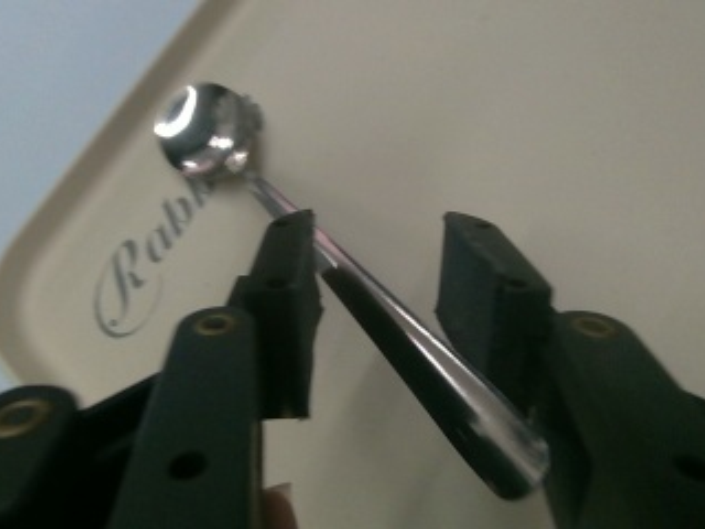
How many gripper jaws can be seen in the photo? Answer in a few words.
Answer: Two gripper jaws
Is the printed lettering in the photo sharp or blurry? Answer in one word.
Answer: Blurry
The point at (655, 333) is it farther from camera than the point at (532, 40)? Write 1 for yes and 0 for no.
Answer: 0
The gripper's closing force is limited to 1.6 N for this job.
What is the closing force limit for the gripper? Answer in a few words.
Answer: 1.6 N
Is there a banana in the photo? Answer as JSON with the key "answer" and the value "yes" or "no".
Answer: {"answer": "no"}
